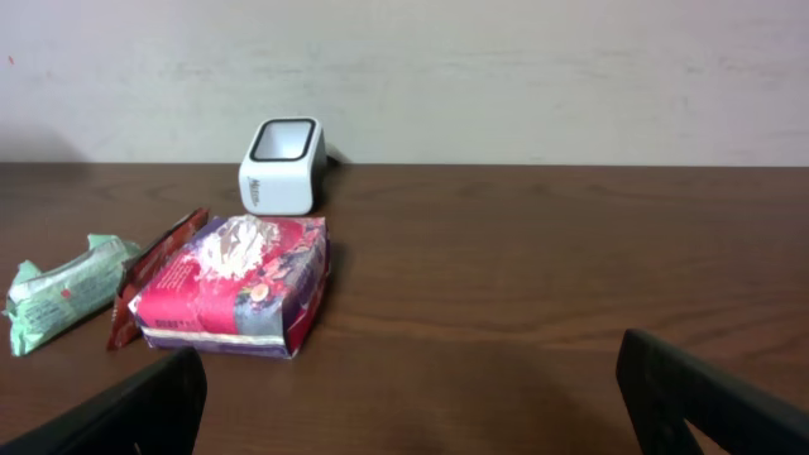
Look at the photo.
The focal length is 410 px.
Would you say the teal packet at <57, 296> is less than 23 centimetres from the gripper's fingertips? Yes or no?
no

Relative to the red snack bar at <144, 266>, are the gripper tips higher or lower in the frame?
lower

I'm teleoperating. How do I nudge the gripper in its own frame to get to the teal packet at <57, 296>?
left: 28.1 centimetres, then down: 11.9 centimetres, then forward: 20.4 centimetres

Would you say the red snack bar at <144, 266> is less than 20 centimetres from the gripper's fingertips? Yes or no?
no

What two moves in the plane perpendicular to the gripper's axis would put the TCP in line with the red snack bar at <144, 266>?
left: 23.3 centimetres, then down: 11.4 centimetres

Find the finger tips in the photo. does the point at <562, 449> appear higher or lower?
lower

